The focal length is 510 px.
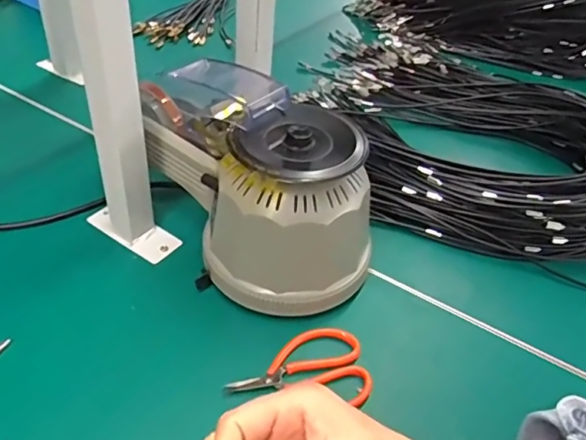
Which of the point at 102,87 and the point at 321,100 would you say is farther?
the point at 321,100

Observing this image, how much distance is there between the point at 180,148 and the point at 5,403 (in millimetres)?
245

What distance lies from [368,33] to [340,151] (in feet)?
2.200

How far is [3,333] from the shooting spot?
449mm

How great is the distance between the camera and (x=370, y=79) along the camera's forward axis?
80.6 centimetres

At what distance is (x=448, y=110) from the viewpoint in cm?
78.9

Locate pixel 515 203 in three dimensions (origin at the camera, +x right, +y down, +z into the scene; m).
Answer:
(0.241, -0.018, 0.542)

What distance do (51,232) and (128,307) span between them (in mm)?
129

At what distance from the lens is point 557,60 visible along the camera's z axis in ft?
3.100

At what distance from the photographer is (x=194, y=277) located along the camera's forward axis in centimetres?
49.9

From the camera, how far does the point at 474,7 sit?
3.121 ft

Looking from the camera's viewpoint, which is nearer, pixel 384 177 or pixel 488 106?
pixel 384 177

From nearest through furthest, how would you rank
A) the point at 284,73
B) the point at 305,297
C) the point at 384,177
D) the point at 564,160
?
1. the point at 305,297
2. the point at 384,177
3. the point at 564,160
4. the point at 284,73

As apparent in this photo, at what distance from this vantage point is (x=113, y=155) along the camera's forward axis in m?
0.456

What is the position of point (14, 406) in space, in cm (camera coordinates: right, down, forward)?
(-20.6, 13.8, 40.2)

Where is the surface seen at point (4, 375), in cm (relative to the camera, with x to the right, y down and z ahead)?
(-22.3, 11.9, 41.9)

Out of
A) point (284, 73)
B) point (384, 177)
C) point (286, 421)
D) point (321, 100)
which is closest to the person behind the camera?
point (286, 421)

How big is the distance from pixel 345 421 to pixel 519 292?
38.0cm

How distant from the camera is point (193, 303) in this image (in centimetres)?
47.8

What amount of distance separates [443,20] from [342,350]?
2.510 feet

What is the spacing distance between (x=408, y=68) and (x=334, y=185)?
48.7 cm

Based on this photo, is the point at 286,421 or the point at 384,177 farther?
the point at 384,177

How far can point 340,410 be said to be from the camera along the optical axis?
0.835ft
